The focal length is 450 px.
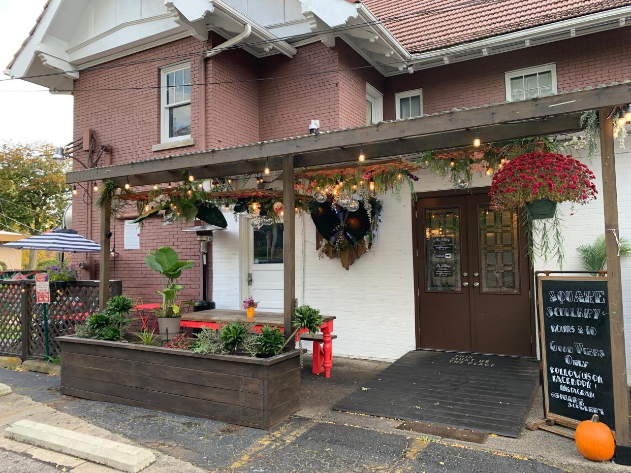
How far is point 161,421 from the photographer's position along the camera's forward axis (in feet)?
15.8

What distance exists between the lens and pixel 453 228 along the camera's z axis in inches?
280

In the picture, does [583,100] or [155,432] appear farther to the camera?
[155,432]

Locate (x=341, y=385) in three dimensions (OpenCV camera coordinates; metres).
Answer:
(0.34, 1.97, 6.00)

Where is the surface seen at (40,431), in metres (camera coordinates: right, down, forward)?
(-2.70, 1.92, 4.46)

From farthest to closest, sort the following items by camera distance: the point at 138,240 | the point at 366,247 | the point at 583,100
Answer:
the point at 138,240 > the point at 366,247 > the point at 583,100

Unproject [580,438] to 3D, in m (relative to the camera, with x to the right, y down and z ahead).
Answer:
(2.13, 1.63, 3.66)

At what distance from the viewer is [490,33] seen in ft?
24.2

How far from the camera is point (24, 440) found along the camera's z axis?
4.48 metres

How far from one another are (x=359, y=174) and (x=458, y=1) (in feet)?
17.0

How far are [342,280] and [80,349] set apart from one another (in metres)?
4.06

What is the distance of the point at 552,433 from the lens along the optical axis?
4.24 m

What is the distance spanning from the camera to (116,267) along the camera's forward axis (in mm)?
9438

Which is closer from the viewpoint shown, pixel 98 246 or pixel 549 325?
pixel 549 325

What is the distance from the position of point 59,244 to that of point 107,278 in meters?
1.66

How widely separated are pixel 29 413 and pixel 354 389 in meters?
3.83

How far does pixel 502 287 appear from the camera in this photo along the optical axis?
673 cm

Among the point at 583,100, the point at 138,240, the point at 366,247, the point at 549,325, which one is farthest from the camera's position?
the point at 138,240

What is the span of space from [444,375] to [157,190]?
4.77 metres

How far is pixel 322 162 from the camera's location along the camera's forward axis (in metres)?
5.33

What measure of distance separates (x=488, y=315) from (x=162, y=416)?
4.69 meters

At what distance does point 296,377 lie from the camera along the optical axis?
4.96m

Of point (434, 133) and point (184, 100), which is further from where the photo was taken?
point (184, 100)
